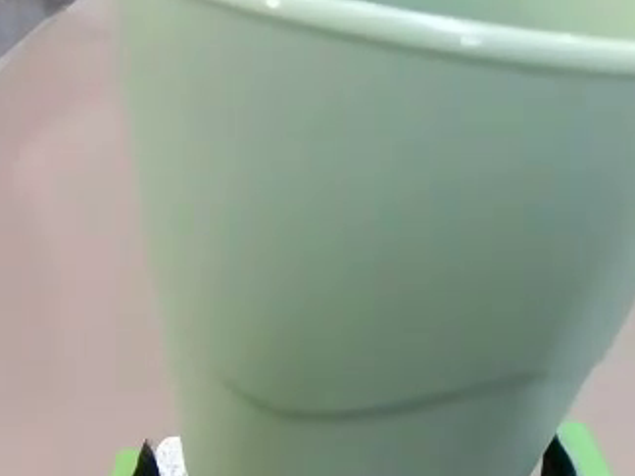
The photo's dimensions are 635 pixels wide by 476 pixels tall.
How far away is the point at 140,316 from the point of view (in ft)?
0.838

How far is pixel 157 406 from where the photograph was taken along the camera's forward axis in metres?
0.222

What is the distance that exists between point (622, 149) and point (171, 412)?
187 millimetres

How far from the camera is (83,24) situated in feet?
1.647

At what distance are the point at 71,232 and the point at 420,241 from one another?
0.255 metres

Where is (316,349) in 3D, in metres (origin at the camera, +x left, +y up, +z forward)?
(0.000, -0.012, 0.077)

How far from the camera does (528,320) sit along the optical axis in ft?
0.242

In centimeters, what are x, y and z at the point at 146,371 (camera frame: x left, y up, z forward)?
(5.8, -4.5, 23.3)

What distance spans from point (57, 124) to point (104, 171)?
0.198 feet

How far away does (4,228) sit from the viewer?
0.950 feet

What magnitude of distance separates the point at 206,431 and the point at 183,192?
1.80 inches

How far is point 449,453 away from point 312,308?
0.113ft

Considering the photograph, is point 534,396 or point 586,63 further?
point 534,396

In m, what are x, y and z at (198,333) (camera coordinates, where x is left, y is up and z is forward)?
(0.015, -0.012, 0.091)

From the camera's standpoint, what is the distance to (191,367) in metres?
0.099

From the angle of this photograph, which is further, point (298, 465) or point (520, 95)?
point (298, 465)

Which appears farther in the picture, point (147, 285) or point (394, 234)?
point (147, 285)

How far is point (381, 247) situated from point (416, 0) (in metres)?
0.081

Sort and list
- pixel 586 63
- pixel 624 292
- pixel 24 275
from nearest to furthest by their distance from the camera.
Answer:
pixel 586 63
pixel 624 292
pixel 24 275

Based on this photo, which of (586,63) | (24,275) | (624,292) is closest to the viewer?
(586,63)

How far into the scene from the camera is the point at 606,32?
0.111 meters

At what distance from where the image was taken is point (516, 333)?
0.075 meters

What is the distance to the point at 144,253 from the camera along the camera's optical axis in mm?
284
